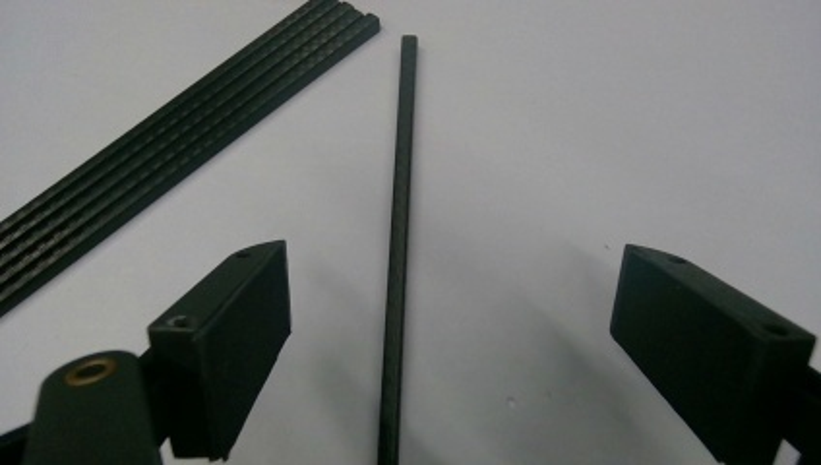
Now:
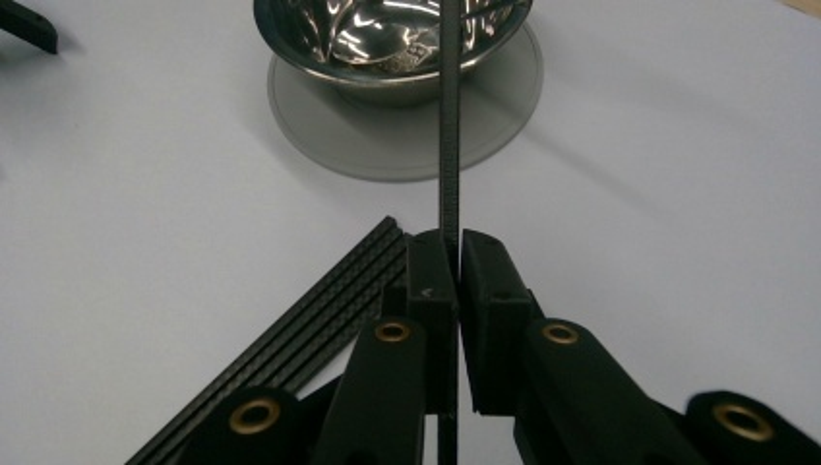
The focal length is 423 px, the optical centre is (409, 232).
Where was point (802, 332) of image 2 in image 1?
[780, 62]
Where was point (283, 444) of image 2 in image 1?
on the gripper
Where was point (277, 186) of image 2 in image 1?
out of view
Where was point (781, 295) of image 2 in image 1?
[754, 35]
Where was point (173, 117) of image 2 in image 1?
out of view
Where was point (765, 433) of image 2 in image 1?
on the gripper
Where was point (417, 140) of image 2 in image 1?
out of view
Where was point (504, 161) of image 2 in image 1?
out of view
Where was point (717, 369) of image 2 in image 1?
[695, 99]
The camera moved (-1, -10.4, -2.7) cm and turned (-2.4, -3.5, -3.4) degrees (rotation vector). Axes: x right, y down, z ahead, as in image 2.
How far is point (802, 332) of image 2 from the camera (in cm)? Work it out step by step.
Match in image 1: (780, 62)
Lens distortion: small
With the camera's turn undone = (780, 62) rotated by (2.4, 3.5, 3.4) degrees = (847, 55)
Disparity in y = 55 - 332 = -277 px
Pixels from centre = 55 - 232 = -177 px
Depth = (focal length * move down - pixels from centre * move ahead) / disparity = (423 * (-10.4) - (-177) * (-2.7)) / (-277) = (-4399.2 - 477.9) / (-277) = -4877.1 / (-277) = 17.6 cm
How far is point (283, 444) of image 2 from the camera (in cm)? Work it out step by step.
Match in image 1: it moves with the camera, so can't triangulate
Estimated depth ~ 5.0 cm
